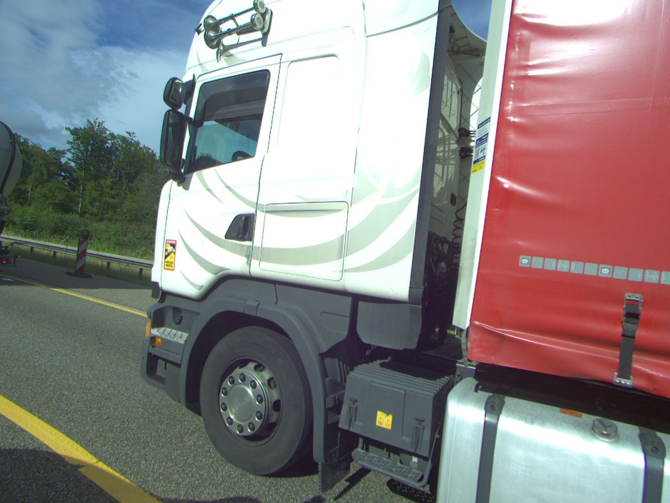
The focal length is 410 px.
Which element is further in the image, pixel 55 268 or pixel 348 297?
pixel 55 268

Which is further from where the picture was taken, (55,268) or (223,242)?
(55,268)

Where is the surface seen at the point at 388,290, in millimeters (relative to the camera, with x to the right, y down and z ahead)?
(306, 217, 2368)

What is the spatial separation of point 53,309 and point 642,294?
28.0 ft

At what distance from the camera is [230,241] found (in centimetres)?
300

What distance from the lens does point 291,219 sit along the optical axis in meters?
2.76

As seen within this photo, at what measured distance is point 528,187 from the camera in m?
2.01

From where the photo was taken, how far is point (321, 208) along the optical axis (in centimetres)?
263

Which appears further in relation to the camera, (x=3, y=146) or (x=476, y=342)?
(x=3, y=146)

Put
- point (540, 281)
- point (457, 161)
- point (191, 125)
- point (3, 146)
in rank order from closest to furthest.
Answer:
point (540, 281) < point (457, 161) < point (191, 125) < point (3, 146)

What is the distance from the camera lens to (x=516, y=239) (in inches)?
80.1

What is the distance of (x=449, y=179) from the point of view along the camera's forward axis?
2227 millimetres

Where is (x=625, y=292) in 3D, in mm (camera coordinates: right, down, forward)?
(1488, 202, 2143)

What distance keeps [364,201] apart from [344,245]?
0.28 metres

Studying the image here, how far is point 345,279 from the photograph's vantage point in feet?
8.32

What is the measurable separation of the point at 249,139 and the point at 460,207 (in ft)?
4.92

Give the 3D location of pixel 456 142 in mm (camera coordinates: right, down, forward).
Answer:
(635, -548, 2194)

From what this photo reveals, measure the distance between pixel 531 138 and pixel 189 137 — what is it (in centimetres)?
234

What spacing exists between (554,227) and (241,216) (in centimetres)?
201

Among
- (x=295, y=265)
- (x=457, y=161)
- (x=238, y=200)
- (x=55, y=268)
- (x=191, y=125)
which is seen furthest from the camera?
(x=55, y=268)

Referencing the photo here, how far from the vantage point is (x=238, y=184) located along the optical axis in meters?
3.01

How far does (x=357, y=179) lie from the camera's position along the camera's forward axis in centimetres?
255

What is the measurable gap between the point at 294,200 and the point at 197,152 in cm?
109
